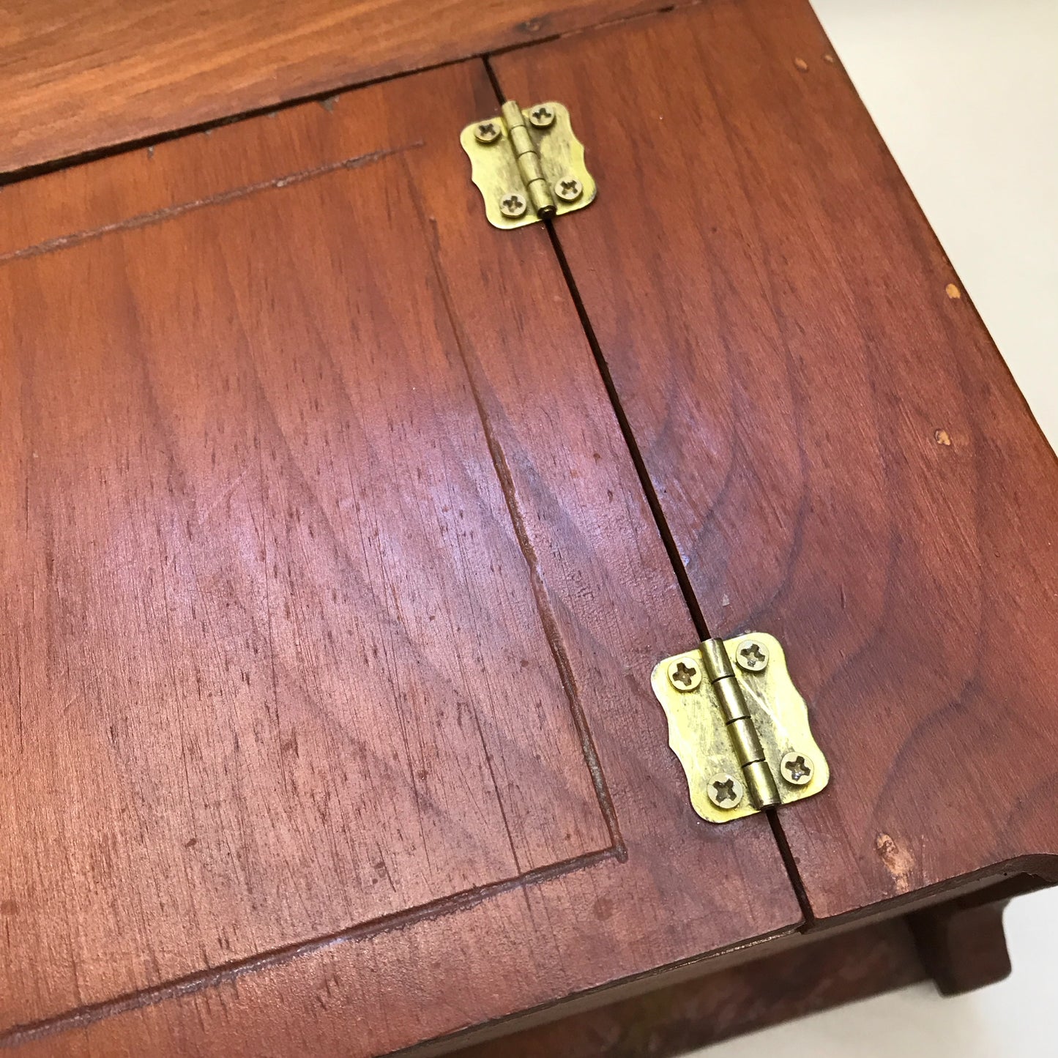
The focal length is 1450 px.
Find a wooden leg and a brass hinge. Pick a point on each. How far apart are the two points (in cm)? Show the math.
Wooden leg: pixel (962, 945), depth ≈ 25.9 cm
Brass hinge: pixel (739, 727), depth ≈ 18.7 cm
Gap across the image ≈ 7.0 cm
Depth gap = 25.9 - 18.7 = 7.2 cm
Distance = √(gap across the image² + depth gap²) = √(7.0² + 7.2²) = 10.0 cm
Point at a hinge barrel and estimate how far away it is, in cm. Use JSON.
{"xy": [739, 725], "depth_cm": 18.7}
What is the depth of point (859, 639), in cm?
19.1
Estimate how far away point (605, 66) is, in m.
0.228
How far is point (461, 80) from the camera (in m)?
0.228
